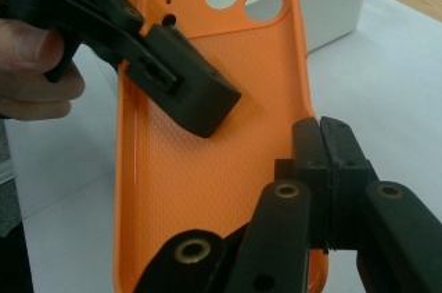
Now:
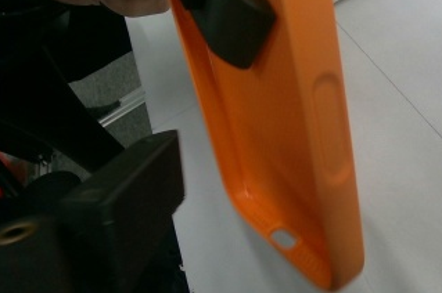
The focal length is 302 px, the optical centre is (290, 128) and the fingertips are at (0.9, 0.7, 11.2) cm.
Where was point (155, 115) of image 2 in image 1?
[30, 203]
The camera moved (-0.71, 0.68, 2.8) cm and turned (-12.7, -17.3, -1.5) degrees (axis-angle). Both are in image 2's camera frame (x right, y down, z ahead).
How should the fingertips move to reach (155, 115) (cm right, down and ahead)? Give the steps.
In image 1: (30, 203)
Lens distortion: small
Without the rotation = (30, 203) rotated by (12.7, 17.3, 1.5) degrees = (162, 123)
Disparity in y = 123 − 115 = 8 px, too small to triangulate
Depth ≈ 28.7 cm
Right of the camera = (x − centre x) × depth / focal length = (155 − 290) × 28.7 / 302 = -12.8 cm
Down from the camera = (y − centre y) × depth / focal length = (115 − 128) × 28.7 / 302 = -1.2 cm
Offset = (right, down, depth) − fingertips = (-12.8, -1.2, 28.7) − (0.9, 0.7, 11.2) = (-13.7, -1.9, 17.5) cm
Would the fingertips close on that exact spot? no
